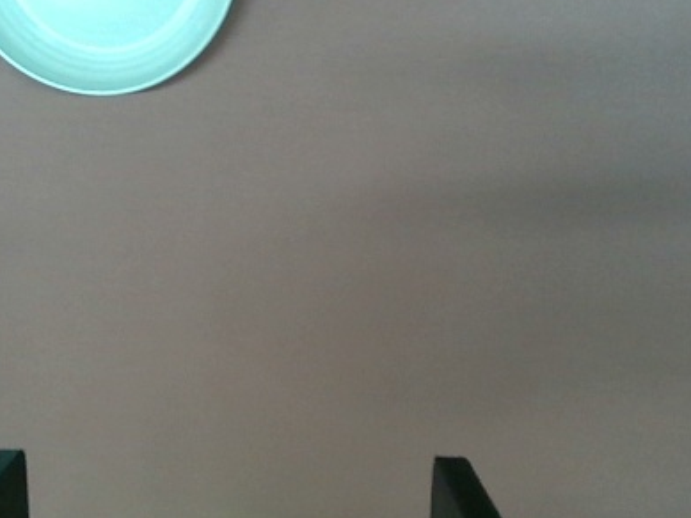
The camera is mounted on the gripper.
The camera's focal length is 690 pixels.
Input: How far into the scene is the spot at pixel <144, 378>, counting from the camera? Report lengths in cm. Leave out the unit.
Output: 58.3
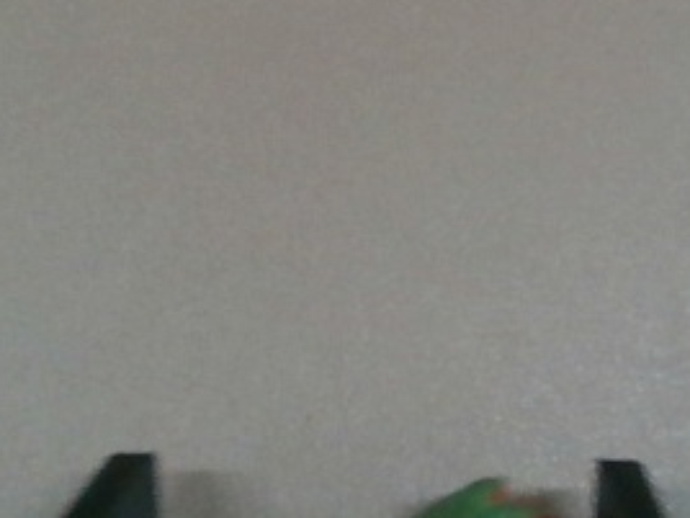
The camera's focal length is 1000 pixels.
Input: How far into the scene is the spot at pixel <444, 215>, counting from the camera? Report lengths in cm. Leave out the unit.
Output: 17.9
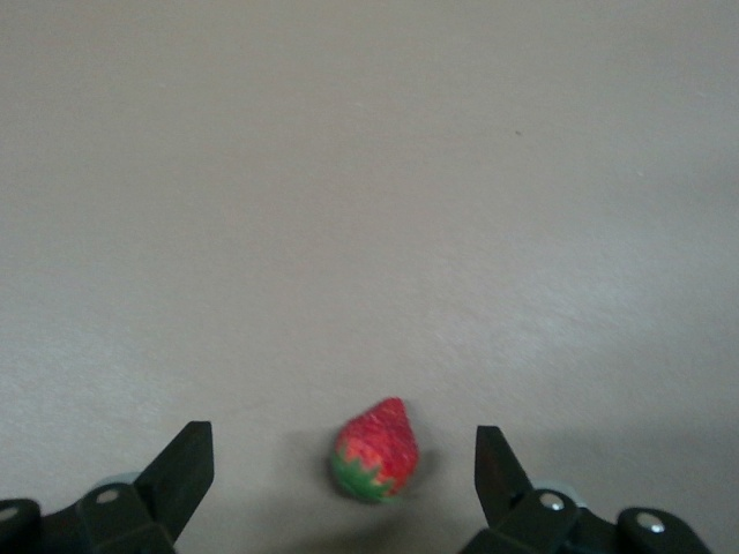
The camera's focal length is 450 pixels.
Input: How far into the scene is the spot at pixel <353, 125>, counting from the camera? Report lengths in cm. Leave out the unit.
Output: 23.4
